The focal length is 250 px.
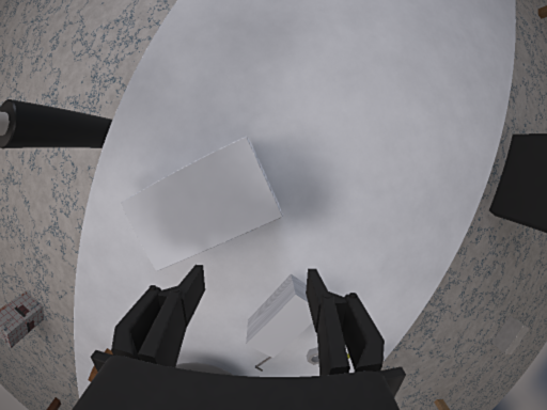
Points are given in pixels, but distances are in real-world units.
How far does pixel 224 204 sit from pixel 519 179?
1.649 meters

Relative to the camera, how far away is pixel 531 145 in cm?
88.0

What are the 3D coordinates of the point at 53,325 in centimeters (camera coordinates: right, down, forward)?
(-163.2, 89.4, 118.4)

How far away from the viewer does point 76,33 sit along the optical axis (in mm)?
859

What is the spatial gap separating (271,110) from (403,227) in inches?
9.20

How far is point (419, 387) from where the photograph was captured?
139.7cm

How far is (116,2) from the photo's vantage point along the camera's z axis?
2.773ft

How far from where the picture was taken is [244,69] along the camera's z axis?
0.269 metres

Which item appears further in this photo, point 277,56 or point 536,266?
point 536,266

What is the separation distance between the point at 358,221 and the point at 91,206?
37.1 centimetres

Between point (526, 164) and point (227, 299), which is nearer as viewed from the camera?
point (227, 299)

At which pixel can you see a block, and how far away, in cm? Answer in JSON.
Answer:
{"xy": [280, 318], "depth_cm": 27.0}

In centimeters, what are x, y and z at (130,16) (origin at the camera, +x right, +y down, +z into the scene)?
(-73.5, -97.2, 87.4)

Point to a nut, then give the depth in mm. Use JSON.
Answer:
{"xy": [311, 353], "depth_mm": 332}

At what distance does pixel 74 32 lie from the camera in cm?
85.5

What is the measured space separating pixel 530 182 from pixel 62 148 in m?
2.584

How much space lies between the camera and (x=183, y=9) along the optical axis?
247 millimetres

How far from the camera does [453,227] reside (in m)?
0.317

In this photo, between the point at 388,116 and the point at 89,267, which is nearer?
the point at 388,116
